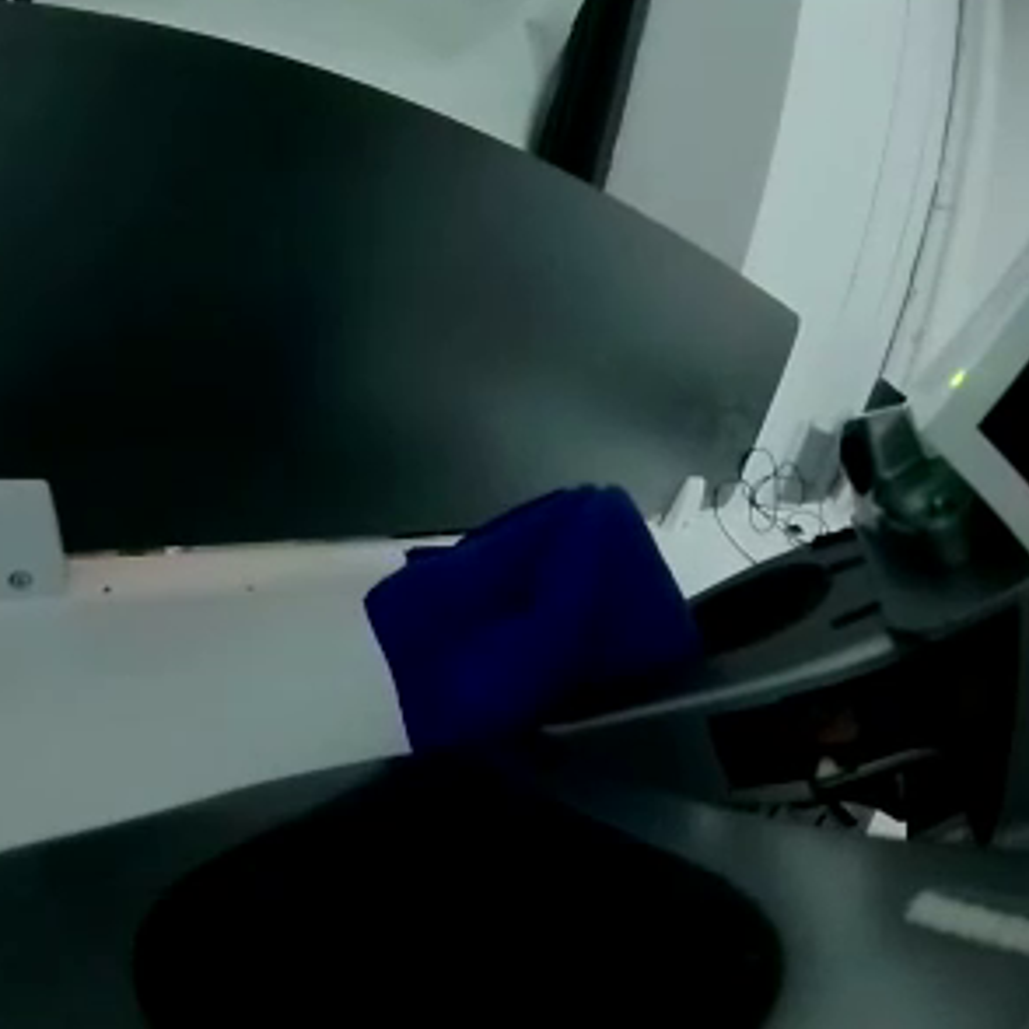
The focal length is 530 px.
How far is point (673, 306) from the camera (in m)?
0.380
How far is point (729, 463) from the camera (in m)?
0.549
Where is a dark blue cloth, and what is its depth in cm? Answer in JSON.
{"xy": [558, 603], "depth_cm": 12.5}
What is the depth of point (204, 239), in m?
0.199
